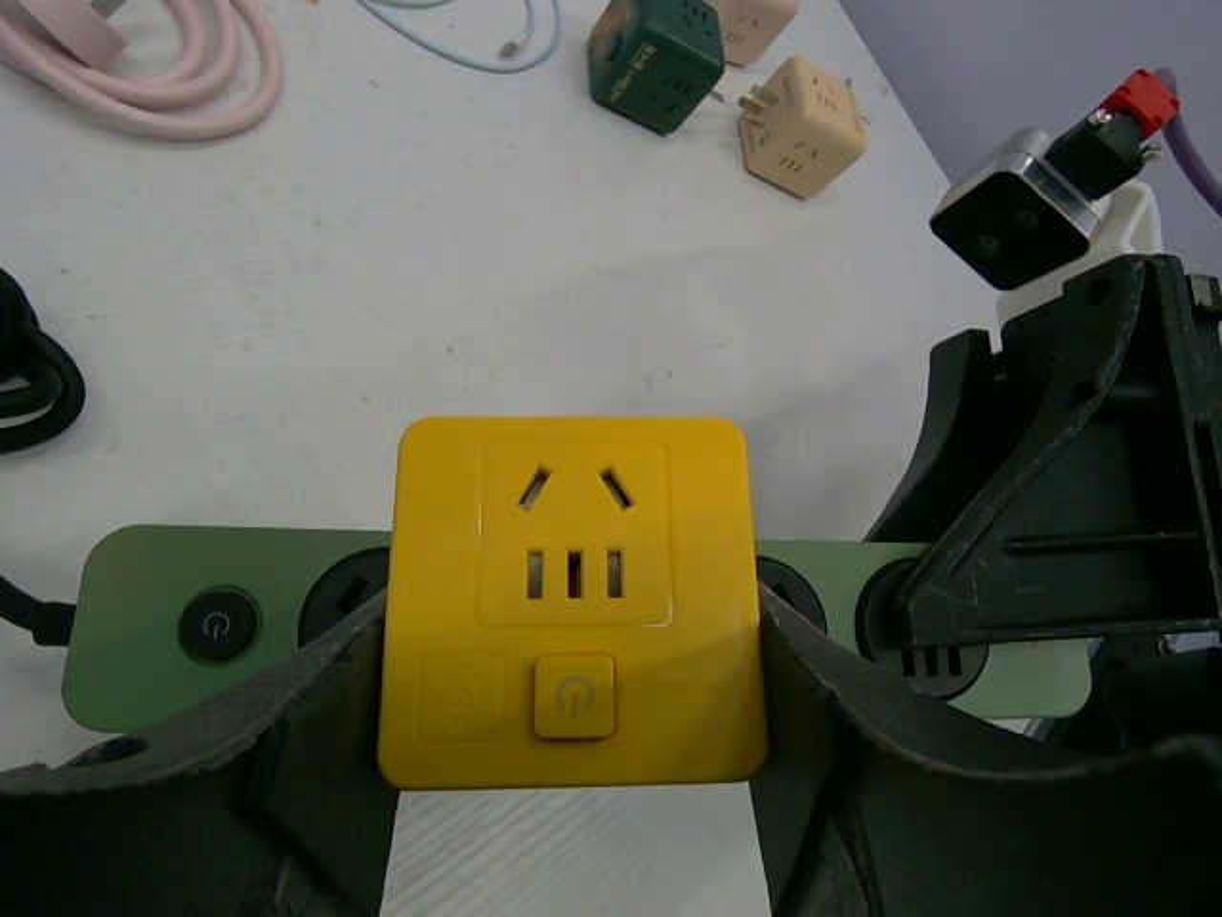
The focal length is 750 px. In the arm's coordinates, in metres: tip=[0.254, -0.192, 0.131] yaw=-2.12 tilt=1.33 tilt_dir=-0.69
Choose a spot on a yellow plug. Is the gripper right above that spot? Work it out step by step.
Yellow plug: at (575, 606)
Spot straight below the gripper: (582, 587)
Offset right in the image: about -0.016 m
Offset up in the image: about -0.012 m
Image right, in the arm's axes = (cos(yaw), sin(yaw)) = (cos(-2.12), sin(-2.12)) = (-0.522, -0.853)
Image up, in the arm's axes = (-sin(yaw), cos(yaw)) = (0.853, -0.522)
Move = offset right * image right + offset up * image up = -0.016 * (-0.522, -0.853) + (-0.012) * (0.853, -0.522) = (-0.002, 0.020) m
New position = tip + move = (0.254, -0.192) + (-0.002, 0.020) = (0.252, -0.172) m
Distance to move = sqrt((-0.002)^2 + 0.020^2) = 0.02010 m
Lined up (within 0.02 m)? 0.02010 >= 0.02, so no
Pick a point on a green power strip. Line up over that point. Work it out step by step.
Green power strip: at (188, 610)
Spot straight below the gripper: (582, 587)
Offset right in the image: about -0.066 m
Offset up in the image: about -0.001 m
Image right, in the arm's axes = (cos(yaw), sin(yaw)) = (cos(-2.12), sin(-2.12)) = (-0.522, -0.853)
Image up, in the arm's axes = (-sin(yaw), cos(yaw)) = (0.853, -0.522)
Move = offset right * image right + offset up * image up = -0.066 * (-0.522, -0.853) + (-0.001) * (0.853, -0.522) = (0.034, 0.057) m
New position = tip + move = (0.254, -0.192) + (0.034, 0.057) = (0.288, -0.135) m
Distance to move = sqrt(0.034^2 + 0.057^2) = 0.066 m
Lined up before the move (within 0.02 m)? 0.066 >= 0.02, so no
